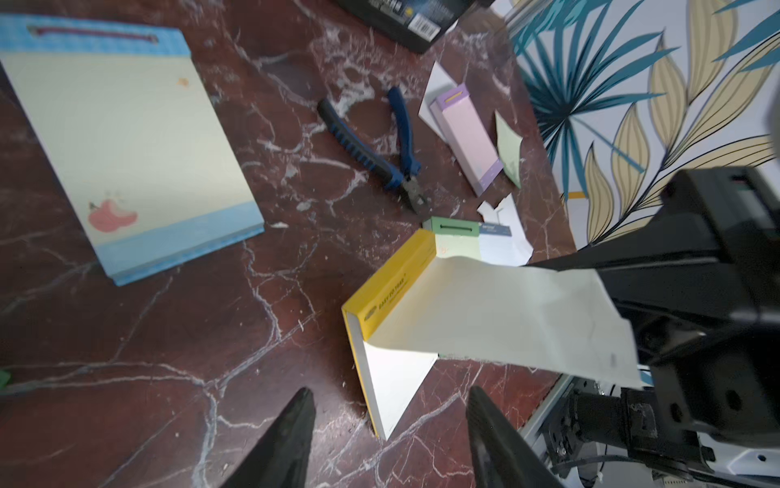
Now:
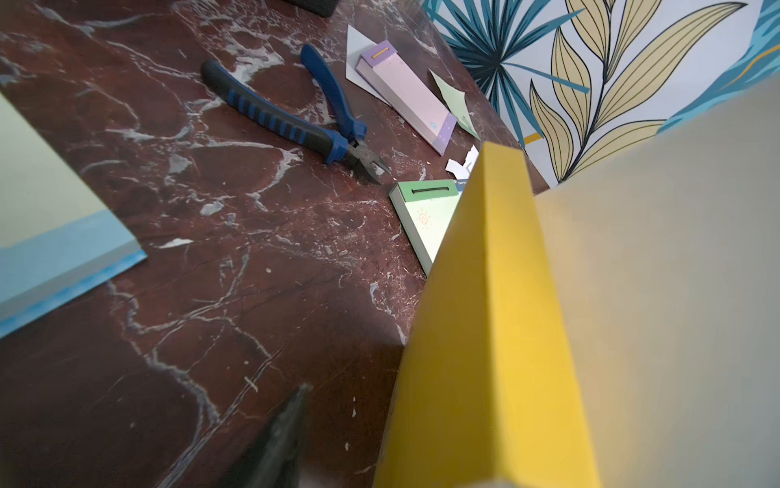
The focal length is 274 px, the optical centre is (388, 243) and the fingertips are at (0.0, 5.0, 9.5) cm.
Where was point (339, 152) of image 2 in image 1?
[395, 183]
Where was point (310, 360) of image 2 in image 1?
[336, 324]
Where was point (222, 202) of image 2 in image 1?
[309, 203]
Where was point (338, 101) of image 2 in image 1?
[405, 139]
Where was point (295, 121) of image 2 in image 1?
[370, 155]
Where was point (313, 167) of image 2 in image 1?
[373, 189]
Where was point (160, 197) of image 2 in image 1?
[276, 193]
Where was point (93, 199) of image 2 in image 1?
[247, 188]
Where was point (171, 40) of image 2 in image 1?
[303, 74]
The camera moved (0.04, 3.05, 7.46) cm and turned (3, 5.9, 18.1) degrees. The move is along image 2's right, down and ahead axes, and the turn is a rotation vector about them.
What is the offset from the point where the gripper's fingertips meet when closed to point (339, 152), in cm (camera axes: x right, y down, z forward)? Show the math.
Same point in image 1: (395, 183)
Lens distortion: small
Corrected for the turn = (395, 183) rotated by (-3, -5.9, -18.1) degrees = (351, 203)
Shift in y = 203 - 152 = 51 px
Pixels from centre = 203 - 243 = -40 px
Depth = (focal length · move down - pixels from centre · move ahead) / shift = (274 · 3.05 - (-40) · 7.46) / 51 = (835.7 - (-298.4)) / 51 = 1134.1 / 51 = 22.2 cm
Right of the camera ≈ -4.0 cm
Down from the camera ≈ -6.9 cm
From the fingertips = (right, down, depth) - fingertips = (-4.0, -6.9, 22.2) - (0.0, 5.0, 9.5) = (-4.0, -11.9, 12.7) cm
If I closed now, would that point be between the fingertips? no
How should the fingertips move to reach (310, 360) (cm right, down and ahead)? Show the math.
Same point in image 1: (336, 324)
Lens distortion: small, but non-square pixels can throw off triangulation
Depth ≈ 15.8 cm
Right of the camera ≈ -4.5 cm
Down from the camera ≈ 6.3 cm
From the fingertips = (right, down, depth) - fingertips = (-4.5, 6.3, 15.8) - (0.0, 5.0, 9.5) = (-4.5, 1.3, 6.3) cm
If I closed now, would that point be between the fingertips? no
